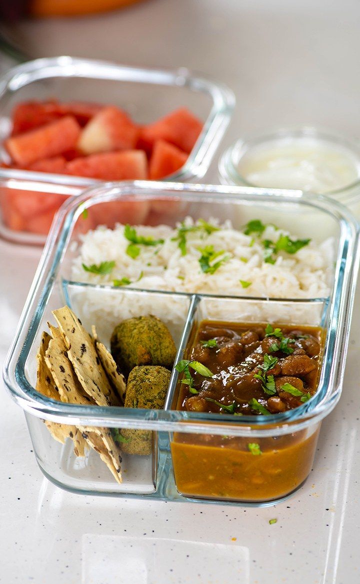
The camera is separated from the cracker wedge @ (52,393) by 0.55m.
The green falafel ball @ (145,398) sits 0.55m from the camera.
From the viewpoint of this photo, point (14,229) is 0.76m away.
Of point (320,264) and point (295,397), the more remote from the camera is point (320,264).
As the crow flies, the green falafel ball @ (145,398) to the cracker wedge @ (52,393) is 0.04m.
